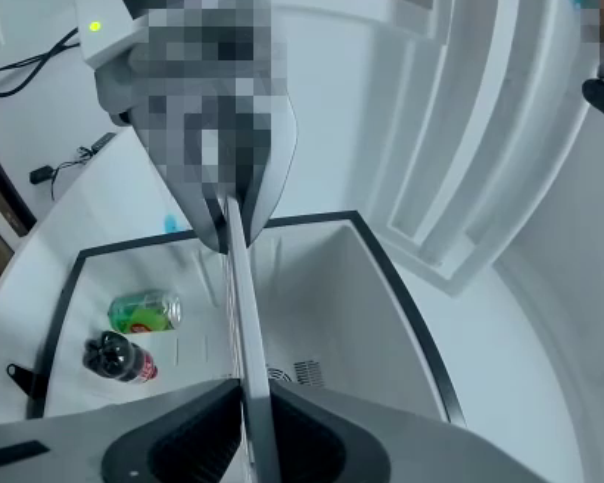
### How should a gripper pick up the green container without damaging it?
Grip it gently around the middle of its sides so that it isn't crushed or dropped.

### Is the dark bottle located at <117, 360> further back in the scene than the point at <338, 136>?
no

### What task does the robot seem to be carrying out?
It seems to be putting drinks into, or taking them out of, a white compartment like a cooler or small fridge.

### Find the distance between the point at <115, 312> and the camera. Reply in plain English.
From the lens, the point at <115, 312> is about 25.1 cm away.

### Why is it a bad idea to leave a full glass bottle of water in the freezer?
Water expands as it freezes, so the glass can crack.

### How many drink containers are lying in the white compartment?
Two

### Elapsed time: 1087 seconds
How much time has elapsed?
1087 seconds

### How far does the can located at <145, 309> lie from the point of view of this shot? Reply in plain English.
The camera's distance to the can located at <145, 309> comes out to 26.3 cm.

